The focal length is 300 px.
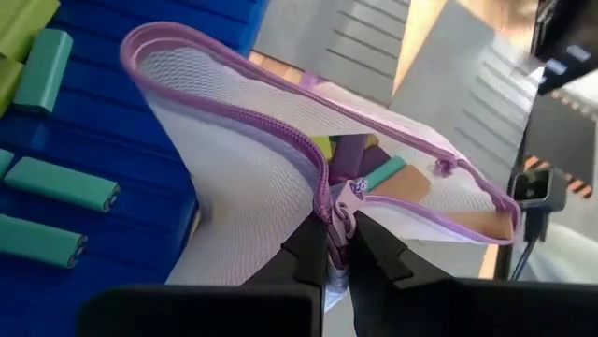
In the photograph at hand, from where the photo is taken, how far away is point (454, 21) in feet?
1.50

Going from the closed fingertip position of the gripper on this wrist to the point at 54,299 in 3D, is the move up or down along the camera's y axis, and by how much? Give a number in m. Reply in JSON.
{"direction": "down", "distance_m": 0.079}

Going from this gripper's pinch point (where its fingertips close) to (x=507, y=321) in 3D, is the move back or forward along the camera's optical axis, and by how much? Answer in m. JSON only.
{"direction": "back", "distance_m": 0.074}

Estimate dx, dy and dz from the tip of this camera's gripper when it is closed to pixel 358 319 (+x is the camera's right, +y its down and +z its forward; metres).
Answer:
(0.005, 0.020, -0.031)

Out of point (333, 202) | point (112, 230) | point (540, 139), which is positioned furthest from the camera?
point (540, 139)

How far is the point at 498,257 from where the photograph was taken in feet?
1.19

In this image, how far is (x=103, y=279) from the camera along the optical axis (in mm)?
242

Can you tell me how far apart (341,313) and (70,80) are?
0.34m

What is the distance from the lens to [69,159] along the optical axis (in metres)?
0.26

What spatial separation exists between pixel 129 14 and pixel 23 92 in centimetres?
12.2

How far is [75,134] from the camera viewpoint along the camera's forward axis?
264mm

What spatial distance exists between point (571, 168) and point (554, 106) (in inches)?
14.87

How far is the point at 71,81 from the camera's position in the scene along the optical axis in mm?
274

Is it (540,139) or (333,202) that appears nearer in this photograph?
(333,202)

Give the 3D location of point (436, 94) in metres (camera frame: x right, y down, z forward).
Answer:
(0.183, -0.104, 0.406)

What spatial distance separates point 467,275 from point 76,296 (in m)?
0.38

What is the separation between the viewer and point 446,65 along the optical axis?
1.398 ft

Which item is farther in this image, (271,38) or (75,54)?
(271,38)

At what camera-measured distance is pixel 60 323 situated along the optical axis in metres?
0.23

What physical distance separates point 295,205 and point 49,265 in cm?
22.9

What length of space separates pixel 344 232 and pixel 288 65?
0.30 meters

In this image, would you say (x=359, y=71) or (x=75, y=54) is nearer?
(x=75, y=54)

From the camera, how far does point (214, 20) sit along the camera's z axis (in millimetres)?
324

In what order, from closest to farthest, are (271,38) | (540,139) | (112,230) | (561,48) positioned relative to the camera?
1. (112,230)
2. (271,38)
3. (561,48)
4. (540,139)

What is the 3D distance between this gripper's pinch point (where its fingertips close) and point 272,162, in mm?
43

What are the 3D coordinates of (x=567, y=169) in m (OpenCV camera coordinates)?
(1.438, -0.006, 1.615)

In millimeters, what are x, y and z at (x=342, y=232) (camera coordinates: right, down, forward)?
(12, 18, 90)
